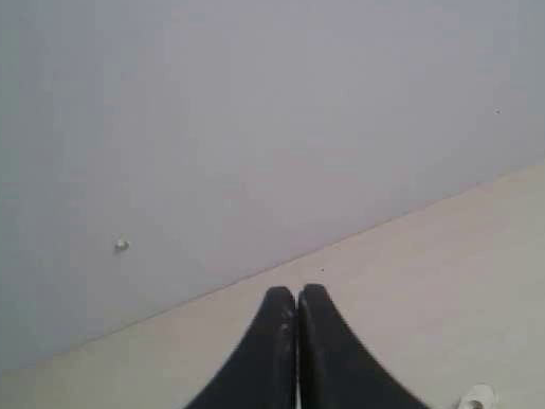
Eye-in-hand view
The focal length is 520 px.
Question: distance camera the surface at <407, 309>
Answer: 51.2 centimetres.

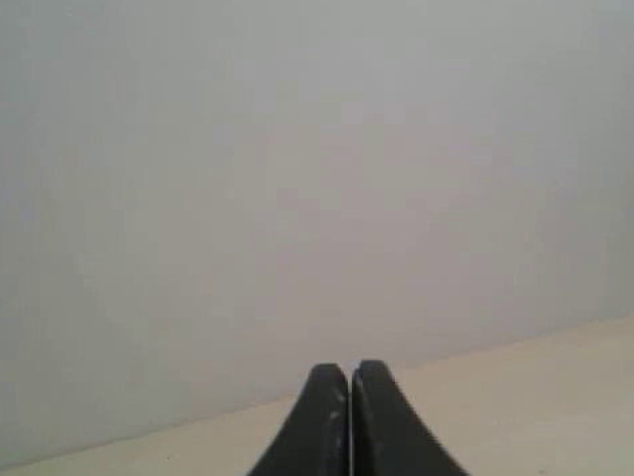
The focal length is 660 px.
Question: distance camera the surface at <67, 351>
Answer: 68.8 centimetres.

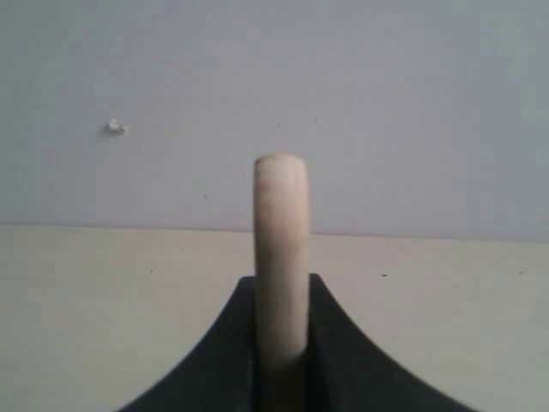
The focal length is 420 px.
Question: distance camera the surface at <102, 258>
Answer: 45.1 centimetres.

